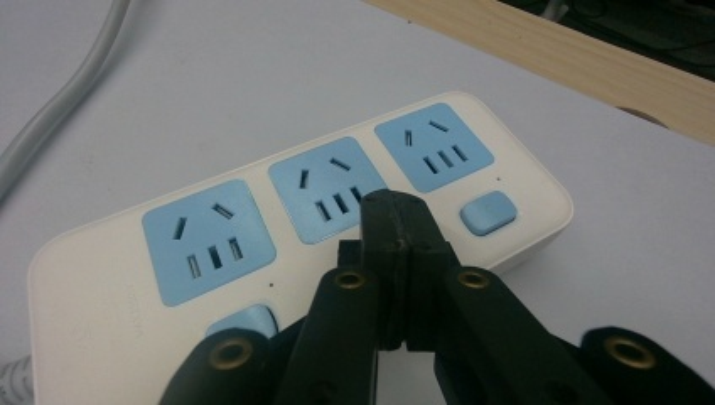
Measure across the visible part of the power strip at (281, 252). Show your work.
Actual span ≈ 16.5 cm
Endpoints: (33, 347), (533, 157)
Span in the image = √((533 − 33)² + (347 − 157)²) = 535 px
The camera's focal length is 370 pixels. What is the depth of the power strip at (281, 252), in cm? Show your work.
Distance from the camera = focal length × actual span ÷ span in the image = 370 × 16.5 ÷ 535 = 11.4 cm
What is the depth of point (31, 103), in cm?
18.1
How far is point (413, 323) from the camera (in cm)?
7.7
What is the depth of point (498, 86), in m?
0.199
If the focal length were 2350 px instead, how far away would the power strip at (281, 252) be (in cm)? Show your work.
Distance from the camera = focal length × actual span ÷ span in the image = 2350 × 16.5 ÷ 535 = 72.5 cm
